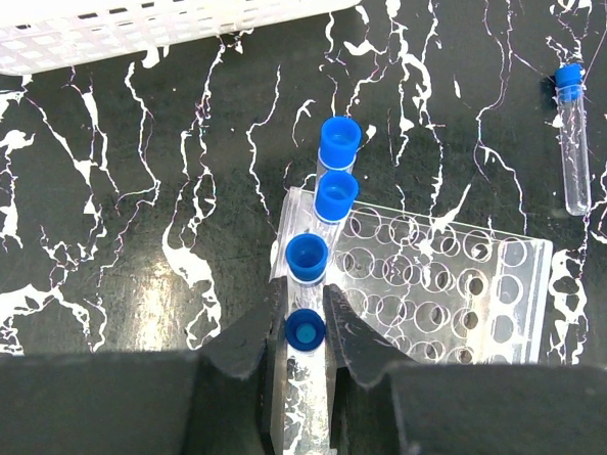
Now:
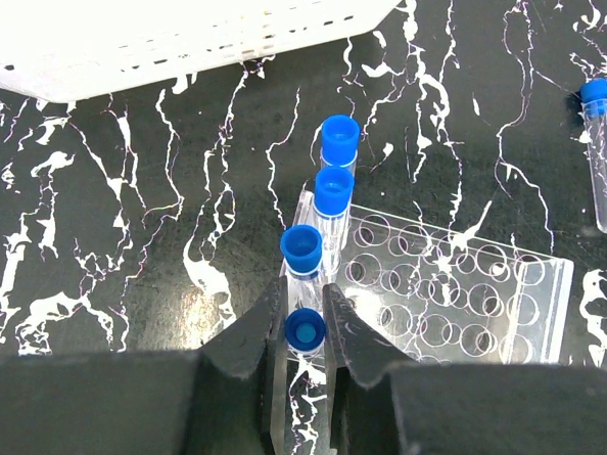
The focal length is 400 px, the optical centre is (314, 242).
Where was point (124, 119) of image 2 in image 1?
[89, 94]
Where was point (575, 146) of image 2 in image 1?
[549, 130]
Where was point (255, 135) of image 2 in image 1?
[235, 115]
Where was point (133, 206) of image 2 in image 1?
[105, 190]
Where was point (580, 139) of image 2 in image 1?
[554, 123]
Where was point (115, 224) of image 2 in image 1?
[86, 210]
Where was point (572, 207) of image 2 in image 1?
[544, 190]
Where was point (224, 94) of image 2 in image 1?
[200, 70]
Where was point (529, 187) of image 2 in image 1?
[506, 170]
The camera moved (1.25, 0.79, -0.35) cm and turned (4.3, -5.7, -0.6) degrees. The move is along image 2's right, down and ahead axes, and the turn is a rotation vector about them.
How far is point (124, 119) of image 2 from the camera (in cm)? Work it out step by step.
Match in image 1: (89, 94)
Lens distortion: small
Without the rotation = (89, 94) rotated by (-4.3, 5.7, 0.6) degrees = (145, 131)
Disparity in x = 145 − 124 = 21 px
Pixels from centre = 145 − 314 = -169 px
Depth = (focal length × move right − pixels from centre × move ahead) ÷ disparity = (400 × 1.25 − (-169) × (-0.35)) ÷ 21 = (500 − 59.15) ÷ 21 = 440.85 ÷ 21 = 21.0 cm
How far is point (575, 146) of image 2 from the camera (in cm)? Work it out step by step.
Match in image 1: (549, 130)
Lens distortion: small
Without the rotation = (549, 130) rotated by (-4.3, 5.7, 0.6) degrees = (602, 158)
Disparity in x = 602 − 575 = 27 px
Pixels from centre = 602 − 314 = 288 px
Depth = (focal length × move right − pixels from centre × move ahead) ÷ disparity = (400 × 1.25 − 288 × (-0.35)) ÷ 27 = (500 − (-100.8)) ÷ 27 = 600.8 ÷ 27 = 22.3 cm
